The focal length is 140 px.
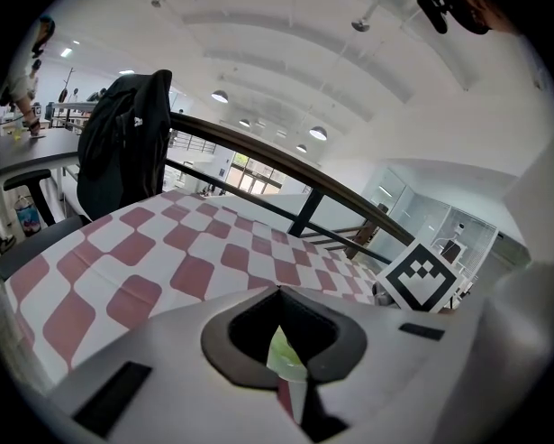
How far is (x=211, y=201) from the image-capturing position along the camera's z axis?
488 millimetres

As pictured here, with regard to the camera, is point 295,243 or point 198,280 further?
point 295,243

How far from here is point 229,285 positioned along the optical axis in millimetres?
231

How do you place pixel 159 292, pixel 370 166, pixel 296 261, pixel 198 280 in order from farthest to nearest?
1. pixel 370 166
2. pixel 296 261
3. pixel 198 280
4. pixel 159 292

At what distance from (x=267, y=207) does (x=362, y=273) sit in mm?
513

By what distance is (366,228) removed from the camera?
2.004 meters

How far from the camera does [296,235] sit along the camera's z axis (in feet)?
2.064

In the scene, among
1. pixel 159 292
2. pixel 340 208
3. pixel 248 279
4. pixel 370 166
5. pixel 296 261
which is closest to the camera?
pixel 159 292

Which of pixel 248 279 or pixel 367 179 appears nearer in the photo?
pixel 248 279

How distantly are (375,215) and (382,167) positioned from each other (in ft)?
9.602

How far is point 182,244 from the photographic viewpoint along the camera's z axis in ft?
0.842

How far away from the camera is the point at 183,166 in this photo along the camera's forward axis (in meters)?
0.537

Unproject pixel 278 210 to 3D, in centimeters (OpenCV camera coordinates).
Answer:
(0.8, -5.0, 60.1)

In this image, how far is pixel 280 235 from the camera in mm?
499

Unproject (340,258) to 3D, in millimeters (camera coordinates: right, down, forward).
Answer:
(274, 159, 549)

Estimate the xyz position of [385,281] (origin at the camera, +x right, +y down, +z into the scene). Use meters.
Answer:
(0.097, 0.053, 0.097)

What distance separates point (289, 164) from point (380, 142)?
3380 millimetres

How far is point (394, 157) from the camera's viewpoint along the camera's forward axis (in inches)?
78.75

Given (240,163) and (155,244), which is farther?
(240,163)

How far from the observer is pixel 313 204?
0.581 m

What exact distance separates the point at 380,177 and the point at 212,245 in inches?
139.48

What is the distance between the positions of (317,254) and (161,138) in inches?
26.08

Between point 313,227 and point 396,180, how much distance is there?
12.123ft
